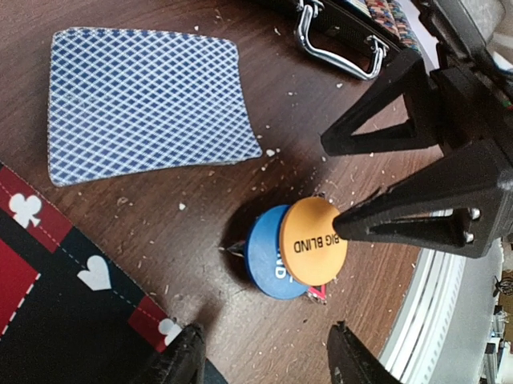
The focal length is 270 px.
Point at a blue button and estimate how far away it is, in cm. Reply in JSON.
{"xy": [268, 272], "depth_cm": 12.6}
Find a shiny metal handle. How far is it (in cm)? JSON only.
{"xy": [309, 11], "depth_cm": 16.4}
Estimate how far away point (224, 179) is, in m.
0.136
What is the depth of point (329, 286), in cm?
16.5
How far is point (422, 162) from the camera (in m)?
0.279
